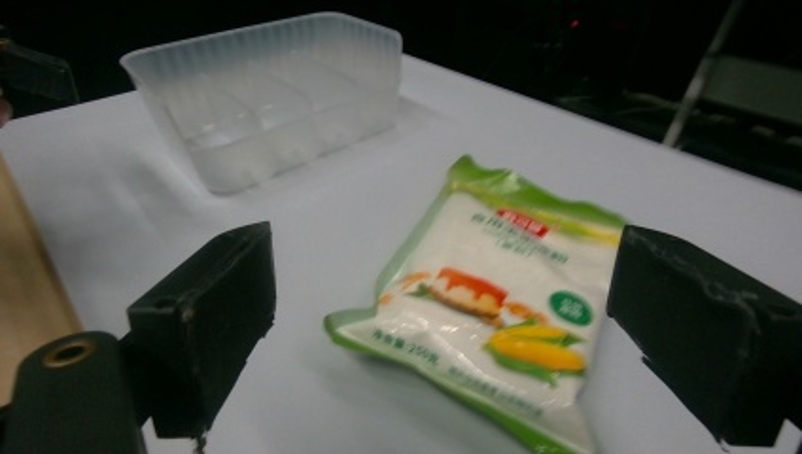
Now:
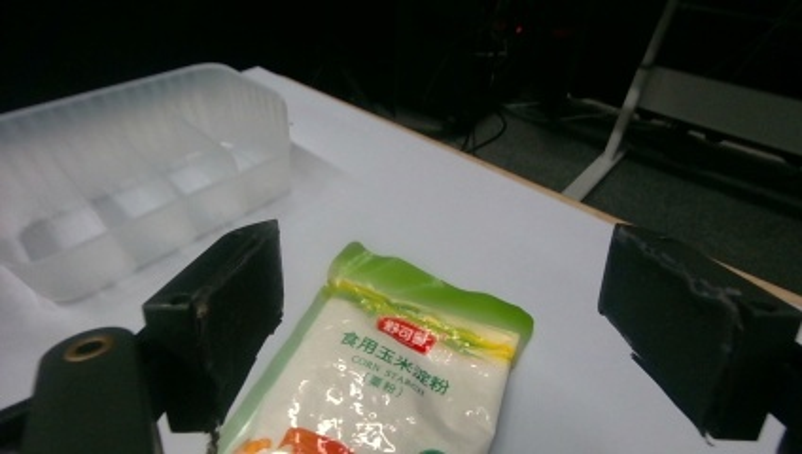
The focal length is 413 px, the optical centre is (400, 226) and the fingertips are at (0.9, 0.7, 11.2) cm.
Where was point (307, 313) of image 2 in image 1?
[432, 205]
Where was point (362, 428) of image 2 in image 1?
[503, 272]
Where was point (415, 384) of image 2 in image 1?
[540, 252]
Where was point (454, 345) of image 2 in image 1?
[567, 233]
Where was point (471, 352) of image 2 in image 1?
[584, 238]
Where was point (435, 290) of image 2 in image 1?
[543, 197]
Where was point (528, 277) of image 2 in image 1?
[623, 194]
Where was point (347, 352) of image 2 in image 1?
[478, 226]
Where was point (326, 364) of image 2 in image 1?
[462, 231]
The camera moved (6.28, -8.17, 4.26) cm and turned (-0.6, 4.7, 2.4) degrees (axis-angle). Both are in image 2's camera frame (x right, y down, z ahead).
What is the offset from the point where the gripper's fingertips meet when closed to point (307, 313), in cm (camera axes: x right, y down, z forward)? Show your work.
In image 1: (432, 205)
Lens distortion: small
Without the rotation = (432, 205) rotated by (0.6, -4.7, -2.4) degrees = (397, 200)
Shift in y = 200 − 313 = -113 px
Pixels from centre = 200 − 226 = -26 px
Depth = (focal length × move down − pixels from centre × move ahead) / shift = (413 × (-8.17) − (-26) × 4.26) / (-113) = (-3374.21 − (-110.76)) / (-113) = -3263.45 / (-113) = 28.9 cm
Right of the camera = (x − centre x) × depth / focal length = (307 − 400) × 28.9 / 413 = -6.5 cm
Down from the camera = (y − centre y) × depth / focal length = (313 − 226) × 28.9 / 413 = 6.1 cm
Offset = (right, down, depth) − fingertips = (-6.5, 6.1, 28.9) − (0.9, 0.7, 11.2) = (-7.4, 5.4, 17.7) cm
Between the fingers? no
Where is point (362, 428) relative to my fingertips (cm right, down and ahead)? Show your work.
In image 1: (503, 272)
Lens distortion: small
Without the rotation = (503, 272) rotated by (0.6, -4.7, -2.4) degrees = (469, 263)
Shift in y = 263 − 428 = -165 px
Pixels from centre = 263 − 226 = 37 px
Depth = (focal length × move down − pixels from centre × move ahead) / shift = (413 × (-8.17) − 37 × 4.26) / (-165) = (-3374.21 − 157.62) / (-165) = -3531.83 / (-165) = 21.4 cm
Right of the camera = (x − centre x) × depth / focal length = (362 − 400) × 21.4 / 413 = -2.0 cm
Down from the camera = (y − centre y) × depth / focal length = (428 − 226) × 21.4 / 413 = 10.5 cm
Offset = (right, down, depth) − fingertips = (-2.0, 10.5, 21.4) − (0.9, 0.7, 11.2) = (-2.9, 9.8, 10.2) cm
Between the fingers? no
